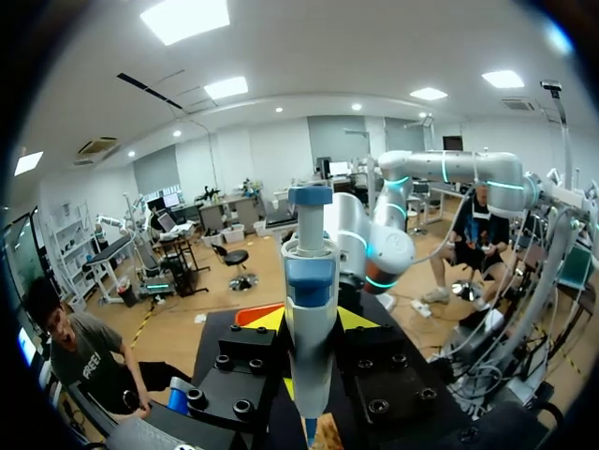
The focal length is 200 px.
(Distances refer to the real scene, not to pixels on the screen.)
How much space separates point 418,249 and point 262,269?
2212mm

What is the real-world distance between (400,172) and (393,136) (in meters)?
5.958

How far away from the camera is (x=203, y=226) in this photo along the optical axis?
3746 mm

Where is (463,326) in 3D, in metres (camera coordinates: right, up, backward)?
(0.949, -0.567, -0.843)

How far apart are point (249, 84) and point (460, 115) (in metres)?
5.566

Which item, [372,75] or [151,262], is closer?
[151,262]

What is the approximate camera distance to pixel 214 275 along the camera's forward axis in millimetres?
2523

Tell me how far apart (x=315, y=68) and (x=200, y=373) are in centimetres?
323.8

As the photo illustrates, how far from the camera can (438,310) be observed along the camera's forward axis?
1415mm

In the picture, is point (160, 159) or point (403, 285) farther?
point (160, 159)

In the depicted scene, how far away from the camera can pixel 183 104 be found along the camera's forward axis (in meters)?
2.193

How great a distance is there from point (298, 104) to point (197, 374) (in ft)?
14.302

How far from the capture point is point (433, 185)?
10.705 ft

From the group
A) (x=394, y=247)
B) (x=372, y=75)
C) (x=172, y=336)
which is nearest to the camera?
(x=394, y=247)

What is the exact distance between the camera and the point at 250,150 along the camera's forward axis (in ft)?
14.876

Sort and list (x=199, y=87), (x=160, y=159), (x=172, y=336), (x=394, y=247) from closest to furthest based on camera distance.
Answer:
(x=394, y=247), (x=172, y=336), (x=199, y=87), (x=160, y=159)

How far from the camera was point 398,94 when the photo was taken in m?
3.083

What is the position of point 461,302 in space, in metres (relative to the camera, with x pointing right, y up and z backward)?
(1.472, -0.655, -1.413)

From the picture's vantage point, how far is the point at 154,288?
1.938m

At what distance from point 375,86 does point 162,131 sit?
424.3 cm

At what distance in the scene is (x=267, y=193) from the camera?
196.73 inches

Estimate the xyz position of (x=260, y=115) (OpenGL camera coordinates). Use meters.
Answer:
(-1.093, 2.683, -3.843)

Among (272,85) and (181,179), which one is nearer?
(272,85)
